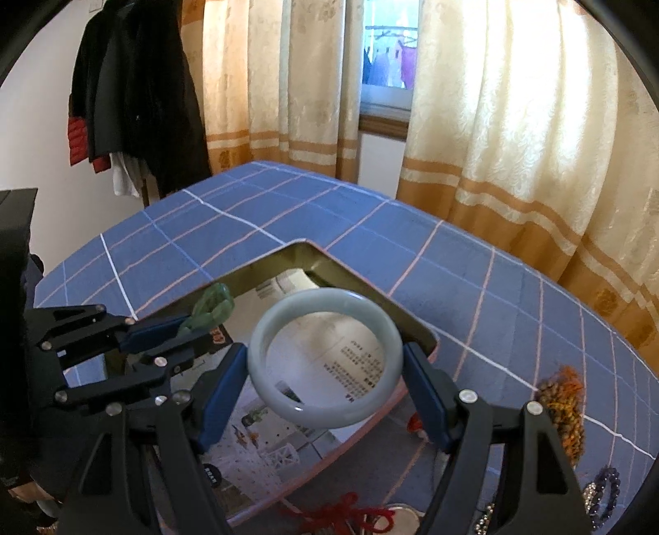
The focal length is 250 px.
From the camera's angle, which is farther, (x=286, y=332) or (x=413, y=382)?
(x=286, y=332)

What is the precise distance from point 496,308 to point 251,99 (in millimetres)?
965

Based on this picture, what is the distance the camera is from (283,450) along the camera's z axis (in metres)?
0.135

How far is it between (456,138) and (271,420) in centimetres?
72.7

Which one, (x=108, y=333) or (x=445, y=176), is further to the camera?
(x=445, y=176)

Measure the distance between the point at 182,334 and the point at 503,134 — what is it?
0.690 m

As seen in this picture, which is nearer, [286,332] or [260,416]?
[260,416]

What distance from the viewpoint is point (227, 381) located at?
0.084 metres

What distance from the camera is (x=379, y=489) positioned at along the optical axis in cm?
11.7

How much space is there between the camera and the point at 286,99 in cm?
62.8

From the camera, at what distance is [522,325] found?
21.0cm

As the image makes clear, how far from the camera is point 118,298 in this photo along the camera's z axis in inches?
8.59

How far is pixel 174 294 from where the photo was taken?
0.228 m

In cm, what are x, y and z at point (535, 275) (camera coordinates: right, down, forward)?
(30.6, -0.8, 26.5)

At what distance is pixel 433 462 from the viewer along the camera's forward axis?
0.416 ft

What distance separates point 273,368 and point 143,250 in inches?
10.09

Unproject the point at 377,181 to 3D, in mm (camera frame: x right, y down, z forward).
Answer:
(189, -340, 797)
